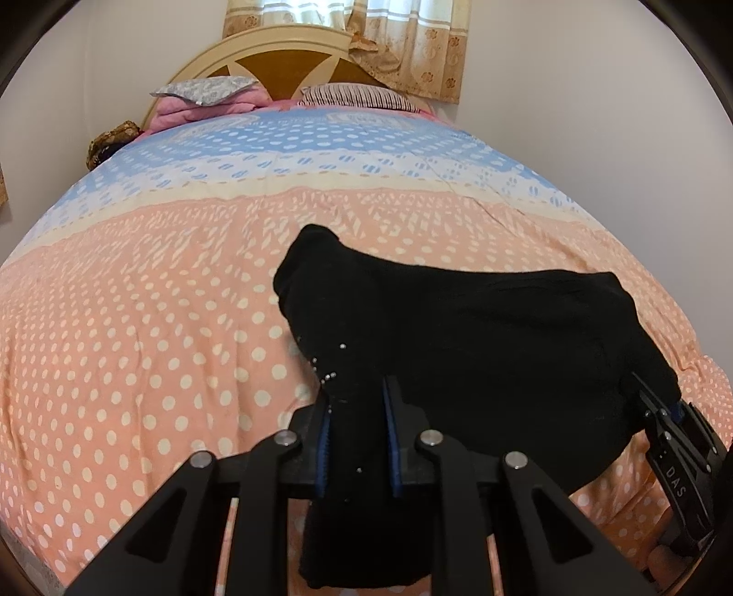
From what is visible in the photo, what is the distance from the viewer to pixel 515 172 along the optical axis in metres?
0.61

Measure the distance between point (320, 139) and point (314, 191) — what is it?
1.135 feet

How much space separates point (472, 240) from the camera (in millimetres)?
292

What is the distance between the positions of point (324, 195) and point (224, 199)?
5.65 inches

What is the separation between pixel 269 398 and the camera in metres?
0.16

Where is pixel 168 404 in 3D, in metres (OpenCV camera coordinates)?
(-0.124, 0.059, 0.149)

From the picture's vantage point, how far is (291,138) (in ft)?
1.96

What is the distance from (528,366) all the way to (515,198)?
18.31 inches

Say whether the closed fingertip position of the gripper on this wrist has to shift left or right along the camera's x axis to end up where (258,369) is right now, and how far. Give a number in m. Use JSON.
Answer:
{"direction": "left", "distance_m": 0.064}

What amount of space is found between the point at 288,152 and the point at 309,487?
0.59 m

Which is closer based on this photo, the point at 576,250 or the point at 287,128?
the point at 576,250

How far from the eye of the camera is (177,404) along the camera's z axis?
0.494ft

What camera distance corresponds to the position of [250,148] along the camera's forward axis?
1.721 ft

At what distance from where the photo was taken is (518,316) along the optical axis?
0.535ft

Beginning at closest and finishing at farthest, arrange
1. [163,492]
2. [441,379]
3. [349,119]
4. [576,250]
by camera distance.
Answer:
[163,492]
[441,379]
[576,250]
[349,119]

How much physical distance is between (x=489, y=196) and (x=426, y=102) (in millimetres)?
1591

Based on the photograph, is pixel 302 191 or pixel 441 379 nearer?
pixel 441 379

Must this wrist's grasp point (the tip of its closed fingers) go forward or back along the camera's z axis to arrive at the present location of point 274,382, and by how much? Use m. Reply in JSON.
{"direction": "forward", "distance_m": 0.037}

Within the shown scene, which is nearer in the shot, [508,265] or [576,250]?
[508,265]

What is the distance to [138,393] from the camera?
0.15m

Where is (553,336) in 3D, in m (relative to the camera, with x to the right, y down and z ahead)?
(0.132, 0.015, 0.158)

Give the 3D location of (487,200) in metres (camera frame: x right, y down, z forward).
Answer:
(0.221, -0.194, 0.417)

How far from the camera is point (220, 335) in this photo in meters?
0.19

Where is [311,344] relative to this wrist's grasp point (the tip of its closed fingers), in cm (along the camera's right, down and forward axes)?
(-2.3, -1.9, 1.0)

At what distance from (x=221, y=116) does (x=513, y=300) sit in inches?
53.59

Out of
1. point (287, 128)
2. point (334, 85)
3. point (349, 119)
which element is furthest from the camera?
point (334, 85)

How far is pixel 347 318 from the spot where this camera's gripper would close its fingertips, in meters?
0.04
